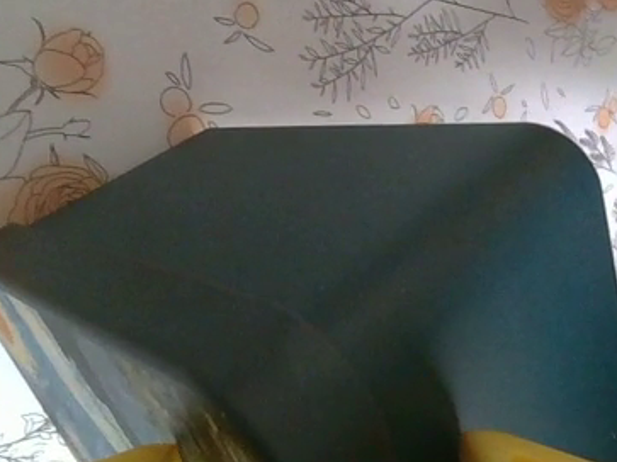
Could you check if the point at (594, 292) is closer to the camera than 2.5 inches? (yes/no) no
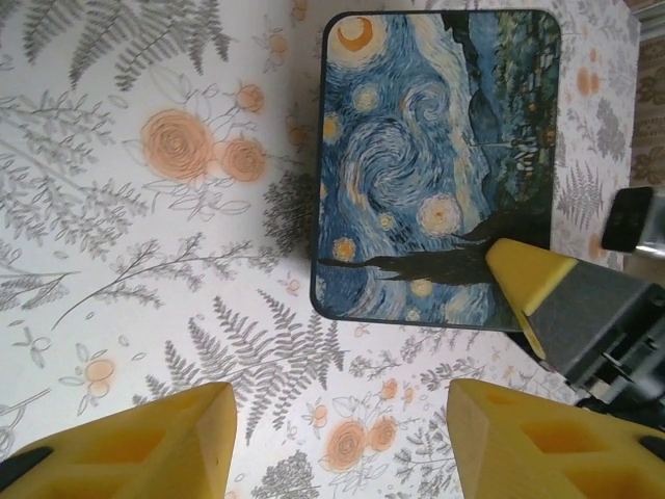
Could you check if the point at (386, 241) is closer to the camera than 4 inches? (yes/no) no
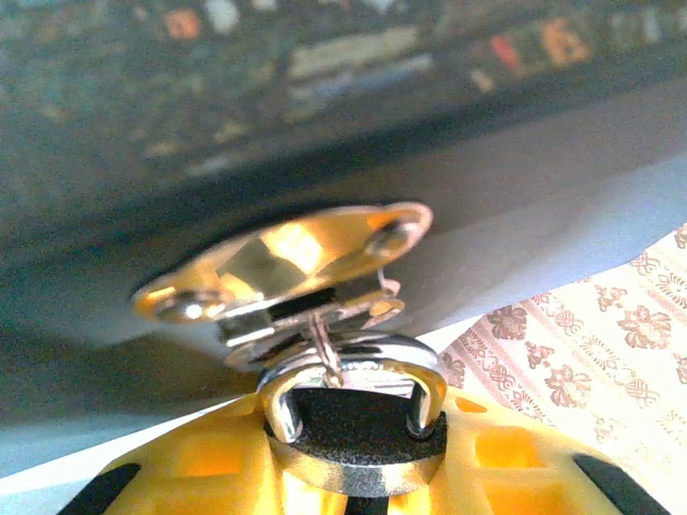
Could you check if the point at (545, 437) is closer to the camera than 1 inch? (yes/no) no
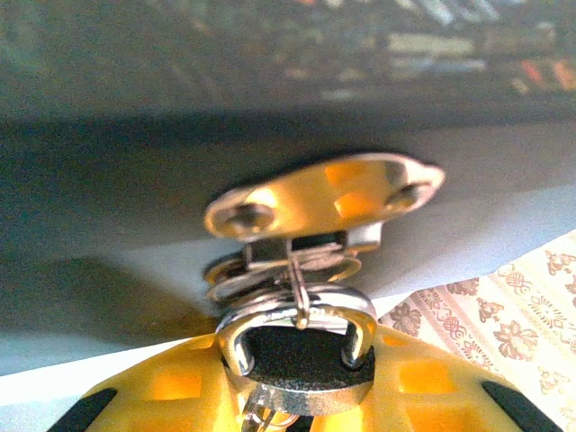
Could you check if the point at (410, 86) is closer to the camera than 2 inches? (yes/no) yes
